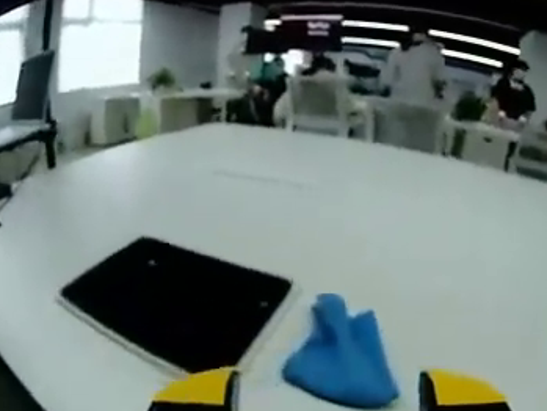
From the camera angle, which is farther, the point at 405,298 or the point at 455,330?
the point at 405,298

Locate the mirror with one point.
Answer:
(176, 300)

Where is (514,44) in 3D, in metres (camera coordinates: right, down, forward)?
(4.060, -2.926, 4.144)

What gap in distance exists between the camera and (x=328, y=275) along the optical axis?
0.37 metres

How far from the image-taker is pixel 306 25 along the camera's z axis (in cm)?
281.0

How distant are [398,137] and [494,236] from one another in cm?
138.9

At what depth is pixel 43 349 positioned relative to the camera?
0.23 meters

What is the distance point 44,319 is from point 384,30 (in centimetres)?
637.0

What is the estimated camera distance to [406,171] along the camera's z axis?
32.28 inches

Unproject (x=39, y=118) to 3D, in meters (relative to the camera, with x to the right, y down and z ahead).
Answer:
(-0.715, -0.272, 0.801)

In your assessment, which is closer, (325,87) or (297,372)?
(297,372)

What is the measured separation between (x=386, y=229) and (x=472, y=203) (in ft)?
0.98

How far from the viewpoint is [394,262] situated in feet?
1.31

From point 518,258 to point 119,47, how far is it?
588.4 centimetres

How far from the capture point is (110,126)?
13.735 feet

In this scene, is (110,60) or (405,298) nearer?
(405,298)

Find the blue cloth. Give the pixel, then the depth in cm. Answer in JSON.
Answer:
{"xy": [340, 353], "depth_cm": 24.2}

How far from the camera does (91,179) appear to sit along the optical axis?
2.244ft

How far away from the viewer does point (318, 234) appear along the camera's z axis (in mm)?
470
